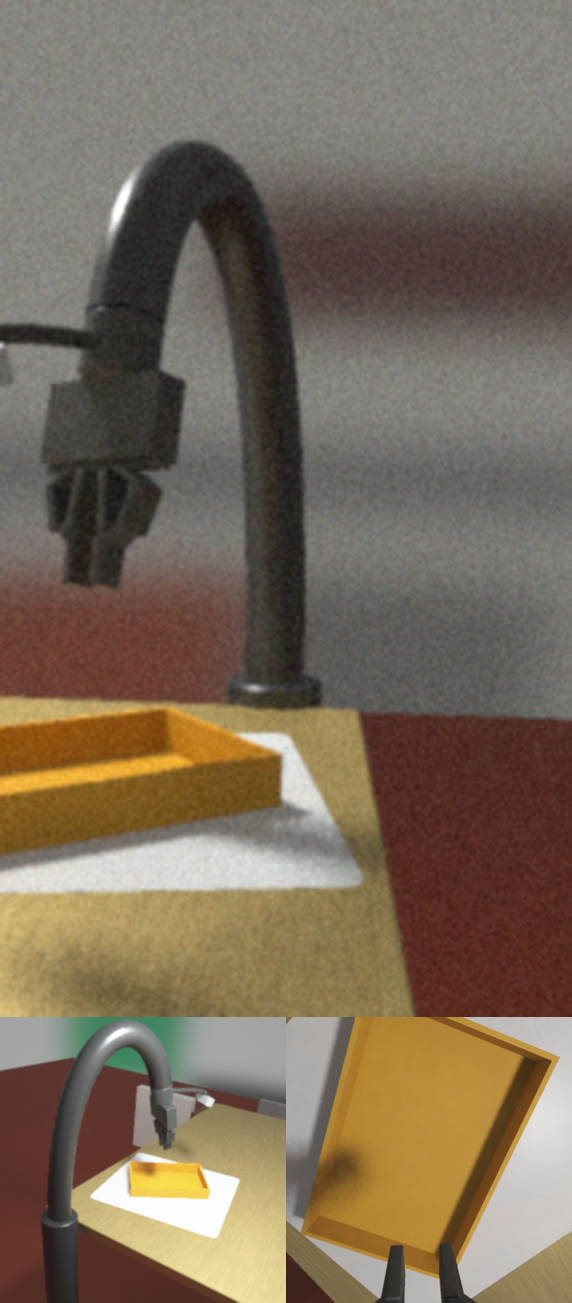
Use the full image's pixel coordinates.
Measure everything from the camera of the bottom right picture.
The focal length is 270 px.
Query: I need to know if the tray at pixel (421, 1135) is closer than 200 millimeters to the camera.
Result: No.
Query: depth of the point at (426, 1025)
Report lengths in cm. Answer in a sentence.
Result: From the lens, the point at (426, 1025) is about 23.5 centimeters away.
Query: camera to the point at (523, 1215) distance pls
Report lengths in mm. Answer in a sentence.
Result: The depth of the point at (523, 1215) is 292 millimeters.
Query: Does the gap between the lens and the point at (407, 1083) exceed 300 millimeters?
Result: No.
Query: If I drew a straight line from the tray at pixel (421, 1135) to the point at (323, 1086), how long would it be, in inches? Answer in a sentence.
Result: The distance of the tray at pixel (421, 1135) from the point at (323, 1086) is about 4.1 inches.
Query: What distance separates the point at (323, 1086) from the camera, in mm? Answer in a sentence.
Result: The point at (323, 1086) sits 257 millimeters from the camera.
